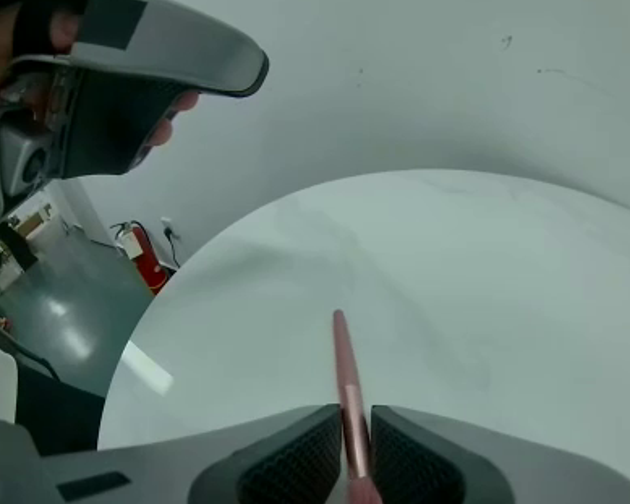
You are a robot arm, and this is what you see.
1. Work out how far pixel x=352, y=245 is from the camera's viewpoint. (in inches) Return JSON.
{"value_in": 9.8}
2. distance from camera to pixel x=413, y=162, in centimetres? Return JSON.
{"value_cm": 44.8}
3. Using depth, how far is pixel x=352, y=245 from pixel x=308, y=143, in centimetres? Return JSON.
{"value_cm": 37.4}
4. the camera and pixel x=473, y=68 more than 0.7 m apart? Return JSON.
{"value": false}
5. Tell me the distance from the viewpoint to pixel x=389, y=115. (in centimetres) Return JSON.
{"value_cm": 42.7}
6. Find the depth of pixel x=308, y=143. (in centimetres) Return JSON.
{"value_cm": 53.7}
